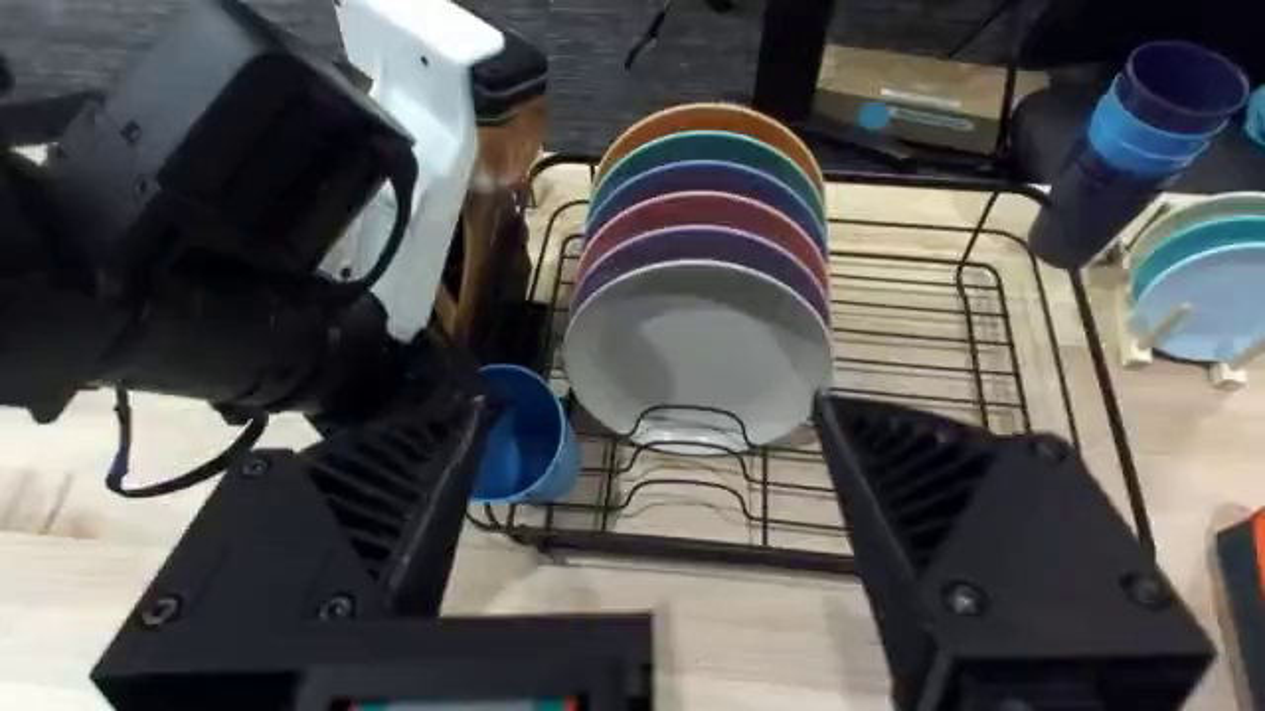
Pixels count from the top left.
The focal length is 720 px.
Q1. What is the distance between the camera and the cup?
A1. 456 mm

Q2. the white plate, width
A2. 172 mm

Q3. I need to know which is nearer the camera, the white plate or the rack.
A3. the white plate

